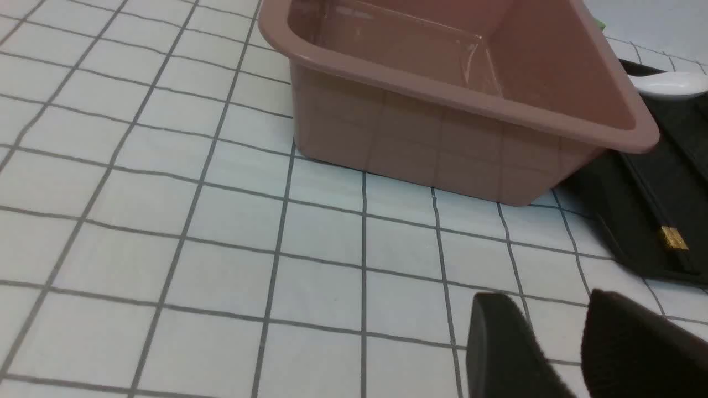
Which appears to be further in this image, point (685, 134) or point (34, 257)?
point (685, 134)

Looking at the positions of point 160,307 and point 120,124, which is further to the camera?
point 120,124

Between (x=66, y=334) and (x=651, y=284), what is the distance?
33.0 cm

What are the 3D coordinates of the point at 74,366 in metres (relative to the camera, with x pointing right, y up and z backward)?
(-0.110, -0.063, -0.195)

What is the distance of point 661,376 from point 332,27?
400 millimetres

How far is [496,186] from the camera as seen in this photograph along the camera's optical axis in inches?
12.51

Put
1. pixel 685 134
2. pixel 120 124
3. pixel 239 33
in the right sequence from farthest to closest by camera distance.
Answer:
pixel 685 134 > pixel 239 33 > pixel 120 124

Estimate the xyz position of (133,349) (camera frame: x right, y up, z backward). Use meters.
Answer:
(-0.092, -0.059, -0.206)

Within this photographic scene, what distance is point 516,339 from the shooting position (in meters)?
0.094

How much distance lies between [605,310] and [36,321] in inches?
8.18

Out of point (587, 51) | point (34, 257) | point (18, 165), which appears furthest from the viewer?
point (587, 51)

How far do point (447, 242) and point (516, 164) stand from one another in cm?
6.2

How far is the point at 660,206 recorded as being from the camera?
0.379 m

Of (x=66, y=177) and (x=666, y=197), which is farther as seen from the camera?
(x=666, y=197)

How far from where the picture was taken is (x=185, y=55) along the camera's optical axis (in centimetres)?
35.1

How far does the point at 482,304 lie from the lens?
0.107m

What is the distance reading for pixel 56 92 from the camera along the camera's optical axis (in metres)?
0.293

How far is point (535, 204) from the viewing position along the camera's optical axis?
1.136 ft

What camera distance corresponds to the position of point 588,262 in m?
0.322

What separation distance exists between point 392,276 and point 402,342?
0.039 metres

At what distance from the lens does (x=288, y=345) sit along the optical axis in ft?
0.743

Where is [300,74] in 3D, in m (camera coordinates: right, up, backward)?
(-0.028, 0.066, -0.252)
